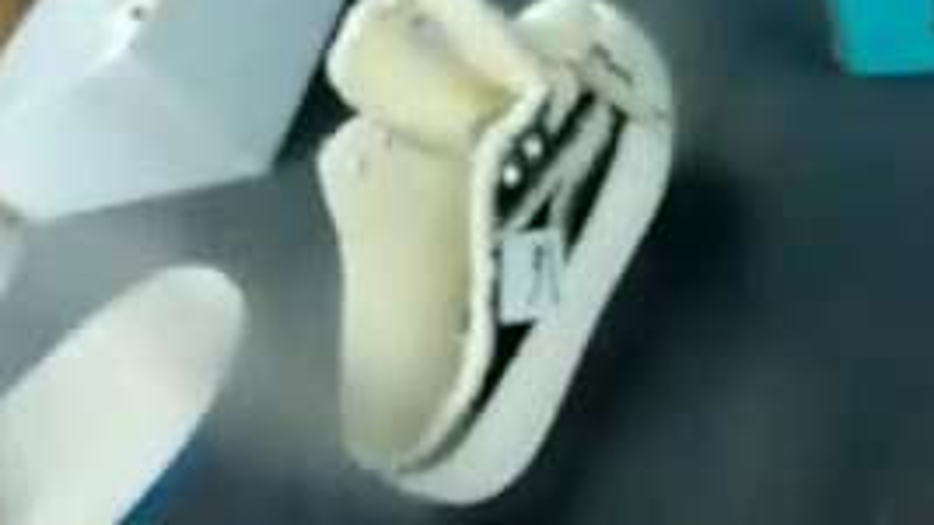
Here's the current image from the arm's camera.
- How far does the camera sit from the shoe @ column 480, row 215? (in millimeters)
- 263 mm
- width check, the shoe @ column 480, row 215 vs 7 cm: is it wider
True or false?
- True
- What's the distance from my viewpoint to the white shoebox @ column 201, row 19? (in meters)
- 0.478 m
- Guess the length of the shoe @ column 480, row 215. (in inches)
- 7.8 in
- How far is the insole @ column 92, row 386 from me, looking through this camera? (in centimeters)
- 26.2 cm
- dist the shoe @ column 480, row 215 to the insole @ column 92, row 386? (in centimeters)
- 15.7 cm
